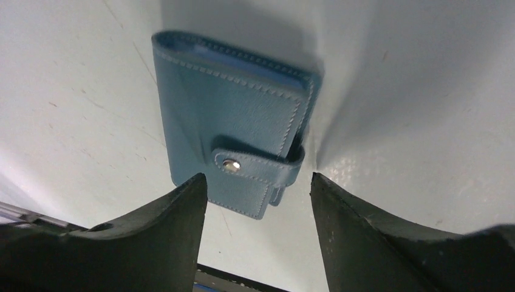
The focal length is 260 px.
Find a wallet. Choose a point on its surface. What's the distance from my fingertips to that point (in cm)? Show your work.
Where the fingertips would meet: pixel (258, 177), depth ≈ 14.9 cm
Wallet: pixel (238, 97), depth ≈ 11.3 cm
Ahead = object depth − fingertip depth = 11.3 − 14.9 = -3.6 cm
Right of the fingertips ≈ -0.8 cm
Down from the fingertips ≈ -3.9 cm
Straight-line distance = √(ahead² + right² + down²) = √((-3.6)² + (-0.8)² + (-3.9)²) = 5.4 cm
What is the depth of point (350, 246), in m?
0.085
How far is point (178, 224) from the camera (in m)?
0.095
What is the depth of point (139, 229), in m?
0.070
